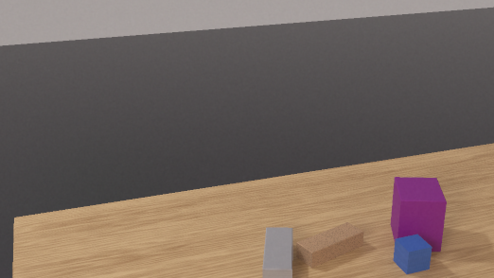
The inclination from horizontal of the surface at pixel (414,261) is 90°.
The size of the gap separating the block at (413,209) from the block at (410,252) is 1.0 centimetres.
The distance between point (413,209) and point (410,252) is 6.0 centimetres.
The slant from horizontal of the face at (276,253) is 0°.
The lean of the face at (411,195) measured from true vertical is 89°.
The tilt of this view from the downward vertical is 67°.
